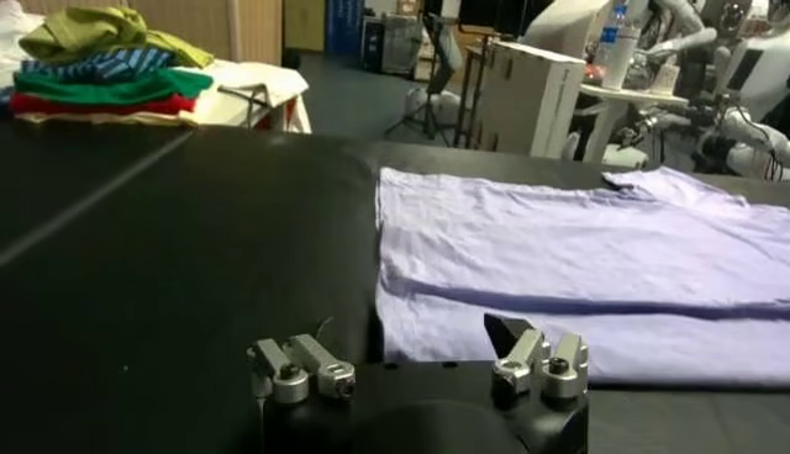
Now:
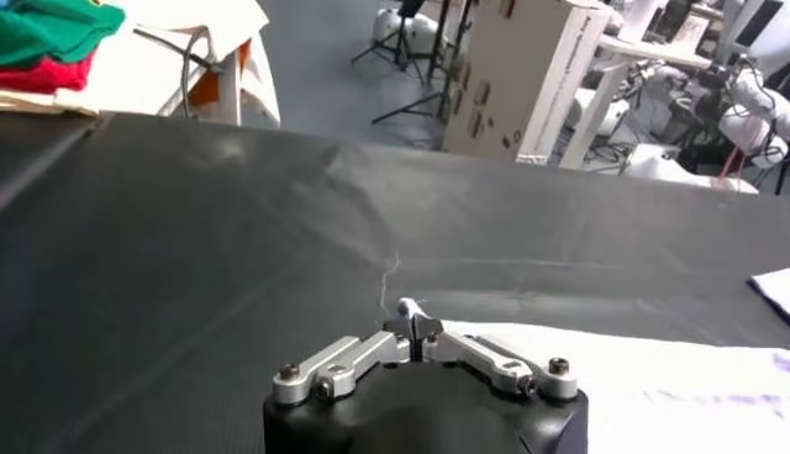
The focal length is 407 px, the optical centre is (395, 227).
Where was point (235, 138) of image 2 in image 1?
[281, 137]
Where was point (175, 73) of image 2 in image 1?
[244, 110]
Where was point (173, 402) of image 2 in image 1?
[245, 223]
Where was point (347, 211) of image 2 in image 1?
[348, 167]
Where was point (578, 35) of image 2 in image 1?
[560, 84]
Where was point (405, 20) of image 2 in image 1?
[431, 95]
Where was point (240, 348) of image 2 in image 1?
[279, 210]
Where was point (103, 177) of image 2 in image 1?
[205, 150]
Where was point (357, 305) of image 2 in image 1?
[347, 200]
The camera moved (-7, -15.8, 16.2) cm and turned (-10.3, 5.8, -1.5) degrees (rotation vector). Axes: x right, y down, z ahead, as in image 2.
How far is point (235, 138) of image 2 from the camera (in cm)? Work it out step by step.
Same point in image 1: (281, 137)
Lens distortion: small
Corrected for the turn = (281, 137) rotated by (10.3, -5.8, 1.5) degrees = (230, 47)
Disparity in y = 47 - 138 = -91 px
Pixels from centre = 47 - 227 = -180 px
Depth = (focal length · move down - pixels from centre · move ahead) / disparity = (407 · (-15.8) - (-180) · 16.2) / (-91) = (-6430.6 - (-2916)) / (-91) = -3514.6 / (-91) = 38.6 cm
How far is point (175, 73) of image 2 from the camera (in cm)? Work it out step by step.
Same point in image 1: (244, 110)
Lens distortion: small
Corrected for the turn = (244, 110) rotated by (10.3, -5.8, 1.5) degrees = (186, 13)
Disparity in y = 13 - 73 = -60 px
Pixels from centre = 13 - 227 = -214 px
Depth = (focal length · move down - pixels from centre · move ahead) / disparity = (407 · (-15.8) - (-214) · 16.2) / (-60) = (-6430.6 - (-3466.8)) / (-60) = -2963.8 / (-60) = 49.4 cm
